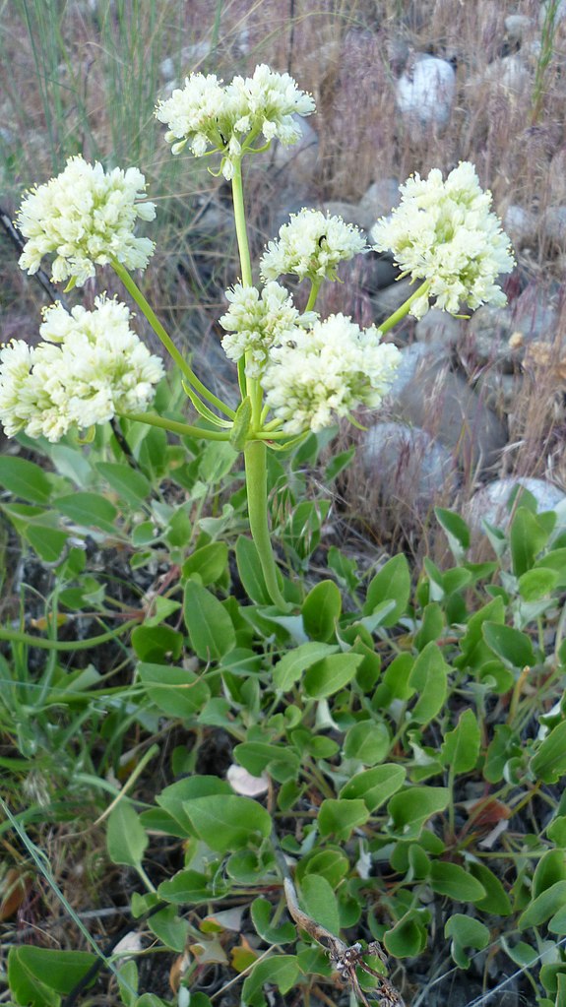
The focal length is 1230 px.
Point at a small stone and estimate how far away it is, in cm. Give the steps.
Position in the image: (406, 464)
Opposite edges: (363, 437), (445, 487)
Span in the image = √((445 - 363)² + (487 - 437)²) = 96 px
Physical span ≈ 4.6 cm
Distance from the camera = focal length × physical span / span in the image = 1230 × 4.6 / 96 = 58.9 cm
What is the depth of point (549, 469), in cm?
58.8
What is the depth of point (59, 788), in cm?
48.8
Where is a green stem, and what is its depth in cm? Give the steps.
Position in the image: (260, 517)
Opposite edges: (250, 442), (274, 603)
Span in the image = √((274 - 250)² + (603 - 442)²) = 163 px
Physical span ≈ 5.6 cm
Distance from the camera = focal length × physical span / span in the image = 1230 × 5.6 / 163 = 42.3 cm
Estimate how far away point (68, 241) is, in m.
0.397
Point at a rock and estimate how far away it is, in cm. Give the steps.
Position in the image: (446, 408)
Opposite edges: (401, 350), (495, 461)
Span in the image = √((495 - 401)² + (461 - 350)²) = 145 px
Physical span ≈ 7.3 cm
Distance from the camera = focal length × physical span / span in the image = 1230 × 7.3 / 145 = 61.9 cm
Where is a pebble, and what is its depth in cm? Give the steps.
Position in the image: (427, 91)
Opposite edges: (423, 125), (431, 56)
Span in the image = √((431 - 423)² + (125 - 56)²) = 69 px
Physical span ≈ 4.5 cm
Distance from the camera = focal length × physical span / span in the image = 1230 × 4.5 / 69 = 80.2 cm
